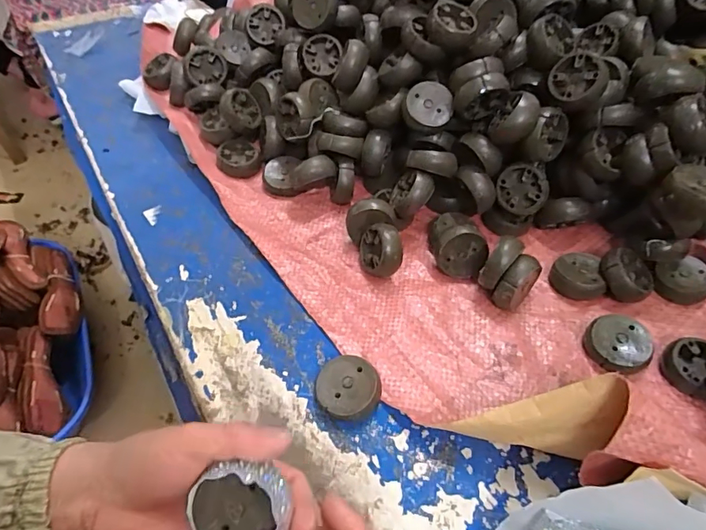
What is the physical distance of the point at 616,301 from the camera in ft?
1.460

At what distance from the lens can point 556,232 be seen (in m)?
0.506

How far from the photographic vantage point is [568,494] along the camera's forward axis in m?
0.282

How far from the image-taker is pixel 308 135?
1.689 ft

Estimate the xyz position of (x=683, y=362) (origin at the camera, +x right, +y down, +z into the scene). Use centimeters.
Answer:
(27.7, 8.2, 39.1)

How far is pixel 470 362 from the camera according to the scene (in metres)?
0.406

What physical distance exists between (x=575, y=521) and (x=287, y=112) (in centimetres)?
45.8

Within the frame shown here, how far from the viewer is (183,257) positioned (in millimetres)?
483

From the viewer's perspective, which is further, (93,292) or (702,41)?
(93,292)

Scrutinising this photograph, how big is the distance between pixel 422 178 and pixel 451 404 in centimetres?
21.7

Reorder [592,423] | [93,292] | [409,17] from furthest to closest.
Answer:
1. [93,292]
2. [409,17]
3. [592,423]

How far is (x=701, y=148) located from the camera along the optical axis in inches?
15.78

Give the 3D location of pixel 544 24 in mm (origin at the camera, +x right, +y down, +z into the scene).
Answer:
(183, -231, 448)

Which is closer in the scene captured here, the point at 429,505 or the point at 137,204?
the point at 429,505

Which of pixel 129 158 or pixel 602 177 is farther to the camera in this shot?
pixel 129 158

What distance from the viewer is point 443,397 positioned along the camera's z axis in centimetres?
38.3

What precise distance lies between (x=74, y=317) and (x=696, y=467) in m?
1.088

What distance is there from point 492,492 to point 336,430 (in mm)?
123

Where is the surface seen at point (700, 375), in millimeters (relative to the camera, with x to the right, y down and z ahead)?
(287, 91, 386)

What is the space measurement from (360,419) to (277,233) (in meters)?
0.223

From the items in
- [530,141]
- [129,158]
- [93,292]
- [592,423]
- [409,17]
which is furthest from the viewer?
[93,292]

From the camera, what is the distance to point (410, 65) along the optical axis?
477 mm

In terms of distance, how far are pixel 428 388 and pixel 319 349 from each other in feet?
0.331
